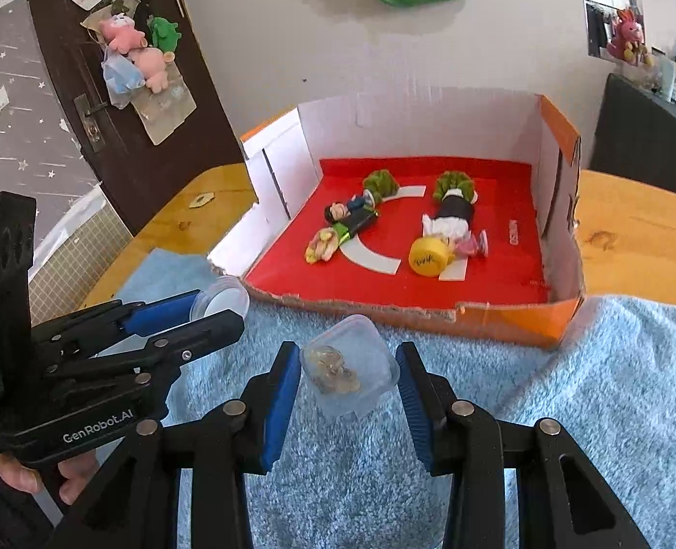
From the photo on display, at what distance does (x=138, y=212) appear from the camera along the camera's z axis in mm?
1058

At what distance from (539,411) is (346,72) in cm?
131.9

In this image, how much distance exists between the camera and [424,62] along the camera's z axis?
0.917m

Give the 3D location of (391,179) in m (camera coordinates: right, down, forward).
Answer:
(0.056, -0.100, 0.300)

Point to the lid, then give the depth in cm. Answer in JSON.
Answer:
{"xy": [222, 299], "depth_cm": 17.7}

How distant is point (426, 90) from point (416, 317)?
233 mm

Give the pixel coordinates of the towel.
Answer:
(592, 401)

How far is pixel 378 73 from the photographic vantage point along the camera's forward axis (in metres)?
1.019

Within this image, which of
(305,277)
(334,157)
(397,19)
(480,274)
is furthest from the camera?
(397,19)

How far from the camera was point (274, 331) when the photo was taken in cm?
22.9

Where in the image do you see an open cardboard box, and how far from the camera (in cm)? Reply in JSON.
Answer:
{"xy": [558, 158], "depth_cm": 17.1}

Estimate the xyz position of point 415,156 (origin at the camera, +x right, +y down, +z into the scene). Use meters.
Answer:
(0.085, -0.131, 0.309)

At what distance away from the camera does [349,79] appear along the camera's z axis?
1.082 meters

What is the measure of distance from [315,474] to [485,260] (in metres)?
0.196

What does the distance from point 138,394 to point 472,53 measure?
4.152 feet

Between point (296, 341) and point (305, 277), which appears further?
point (305, 277)

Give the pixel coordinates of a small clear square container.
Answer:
[348,377]

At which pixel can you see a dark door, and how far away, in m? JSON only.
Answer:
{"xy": [117, 115], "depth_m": 0.846}

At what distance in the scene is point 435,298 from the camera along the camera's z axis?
20.6 centimetres

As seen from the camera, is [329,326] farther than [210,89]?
No

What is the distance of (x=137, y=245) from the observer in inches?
17.19

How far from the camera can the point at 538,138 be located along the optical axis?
22.7cm

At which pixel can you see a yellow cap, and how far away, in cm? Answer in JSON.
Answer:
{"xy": [429, 256], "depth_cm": 20.9}
